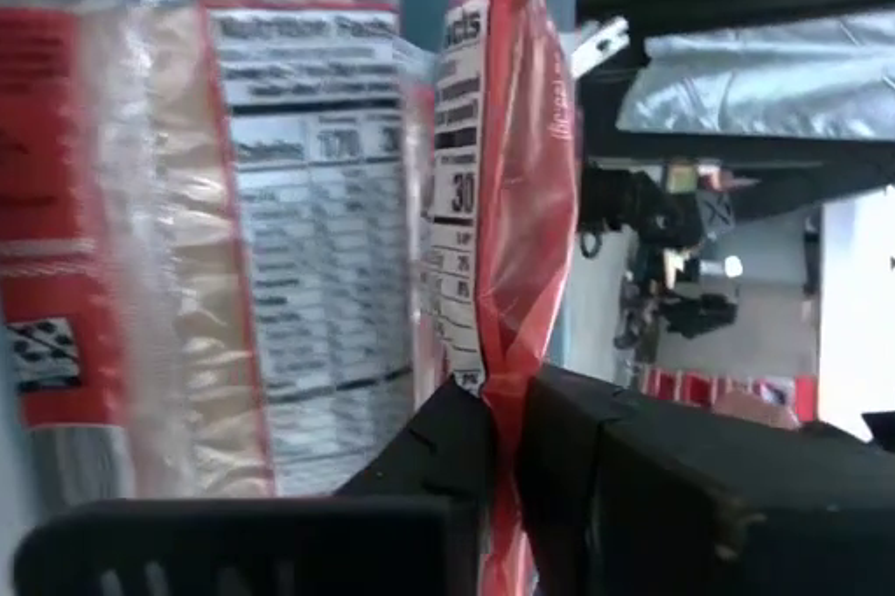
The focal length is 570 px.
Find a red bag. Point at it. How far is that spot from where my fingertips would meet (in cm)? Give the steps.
Where the fingertips would meet: pixel (491, 385), depth: about 11.0 cm
Red bag: pixel (501, 190), depth: about 8.8 cm
Ahead = object depth - fingertip depth = 8.8 - 11.0 = -2.2 cm
Right of the fingertips: about 0.0 cm
Down from the fingertips: about -3.4 cm
Straight-line distance = sqrt(ahead^2 + right^2 + down^2) = sqrt((-2.2)^2 + 0.0^2 + (-3.4)^2) = 4.0 cm
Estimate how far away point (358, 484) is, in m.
0.061
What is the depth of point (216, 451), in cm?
12.5
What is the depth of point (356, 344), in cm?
13.1
